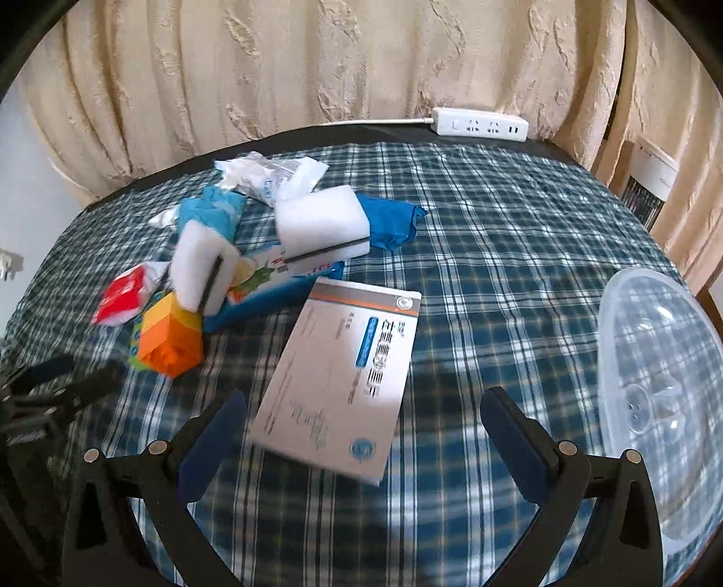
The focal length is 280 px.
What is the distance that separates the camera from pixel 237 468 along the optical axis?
11.5cm

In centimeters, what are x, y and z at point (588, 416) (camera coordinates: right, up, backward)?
(13.3, -6.5, -11.3)

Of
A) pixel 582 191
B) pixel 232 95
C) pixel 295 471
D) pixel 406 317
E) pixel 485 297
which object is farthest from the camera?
pixel 232 95

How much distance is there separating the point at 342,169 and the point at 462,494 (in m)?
0.326

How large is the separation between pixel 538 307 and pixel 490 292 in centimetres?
3.7

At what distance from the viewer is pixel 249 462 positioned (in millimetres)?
118

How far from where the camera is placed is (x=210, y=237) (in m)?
0.145

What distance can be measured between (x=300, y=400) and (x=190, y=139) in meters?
0.529

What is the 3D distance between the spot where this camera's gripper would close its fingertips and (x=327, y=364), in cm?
2.0

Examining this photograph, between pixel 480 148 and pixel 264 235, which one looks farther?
pixel 480 148

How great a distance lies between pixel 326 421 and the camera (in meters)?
0.113

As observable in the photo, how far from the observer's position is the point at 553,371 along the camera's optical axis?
134 mm

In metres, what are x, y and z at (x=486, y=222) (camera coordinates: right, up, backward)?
(0.110, 0.074, -0.222)

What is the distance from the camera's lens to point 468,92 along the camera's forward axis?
0.343m

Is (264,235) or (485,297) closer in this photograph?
(485,297)

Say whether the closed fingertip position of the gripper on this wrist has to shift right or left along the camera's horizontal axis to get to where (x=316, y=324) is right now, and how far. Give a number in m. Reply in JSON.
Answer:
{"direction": "left", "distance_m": 0.025}

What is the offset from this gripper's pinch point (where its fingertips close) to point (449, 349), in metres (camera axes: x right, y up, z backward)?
(0.049, 0.012, -0.022)

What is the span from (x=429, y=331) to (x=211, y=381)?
135 mm

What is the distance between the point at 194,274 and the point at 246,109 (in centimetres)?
40.3

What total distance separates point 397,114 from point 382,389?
18.06 inches

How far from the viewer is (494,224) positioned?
220mm

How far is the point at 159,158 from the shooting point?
39.5cm

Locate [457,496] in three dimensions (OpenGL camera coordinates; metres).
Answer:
(0.045, -0.090, -0.103)

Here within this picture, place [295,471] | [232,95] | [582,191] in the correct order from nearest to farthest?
1. [295,471]
2. [582,191]
3. [232,95]

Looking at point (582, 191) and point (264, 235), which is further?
point (582, 191)

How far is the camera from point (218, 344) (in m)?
0.162

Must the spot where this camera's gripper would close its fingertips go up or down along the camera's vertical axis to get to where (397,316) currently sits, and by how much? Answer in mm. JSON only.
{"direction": "up", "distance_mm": 31}
